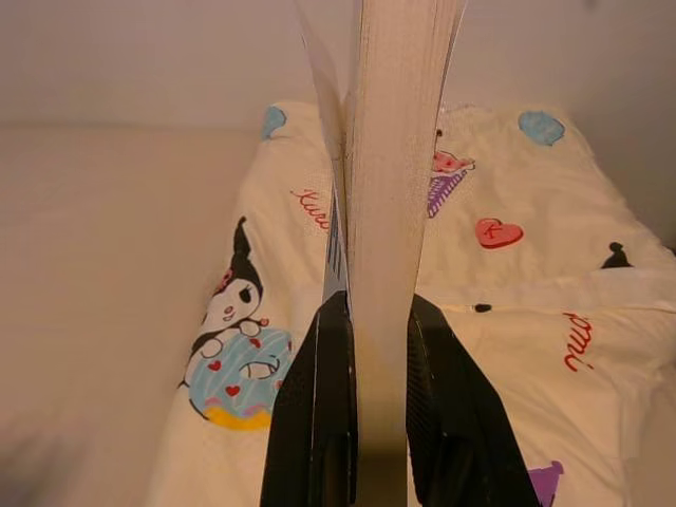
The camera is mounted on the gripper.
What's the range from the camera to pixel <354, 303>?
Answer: 7.7 centimeters
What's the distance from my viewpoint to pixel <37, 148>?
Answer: 87.4 centimeters
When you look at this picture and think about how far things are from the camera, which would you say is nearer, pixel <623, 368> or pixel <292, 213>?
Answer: pixel <623, 368>
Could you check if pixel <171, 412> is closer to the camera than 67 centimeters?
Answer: yes
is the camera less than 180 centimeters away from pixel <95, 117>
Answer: yes
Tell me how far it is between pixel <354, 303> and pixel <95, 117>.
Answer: 105.9 centimeters
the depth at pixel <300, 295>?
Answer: 53.0 centimeters
